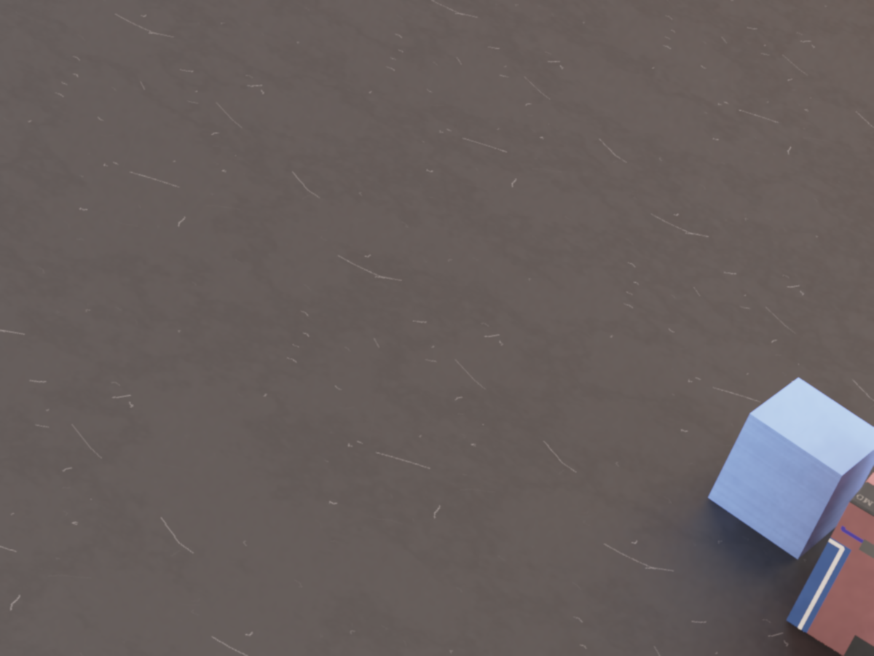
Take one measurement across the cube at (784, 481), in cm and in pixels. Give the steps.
Real size ≈ 7.2 cm
Opposite edges: (753, 528), (837, 403)
Size in the image = √((837 - 753)² + (528 - 403)²) = 151 px
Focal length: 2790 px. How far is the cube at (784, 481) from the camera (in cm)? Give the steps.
Depth = focal length × real size / size in the image = 2790 × 7.2 / 151 = 133.0 cm
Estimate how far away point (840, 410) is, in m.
1.313
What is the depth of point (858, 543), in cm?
122.0
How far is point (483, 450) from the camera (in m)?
1.281
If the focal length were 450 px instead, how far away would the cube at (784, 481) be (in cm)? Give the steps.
Depth = focal length × real size / size in the image = 450 × 7.2 / 151 = 21.5 cm
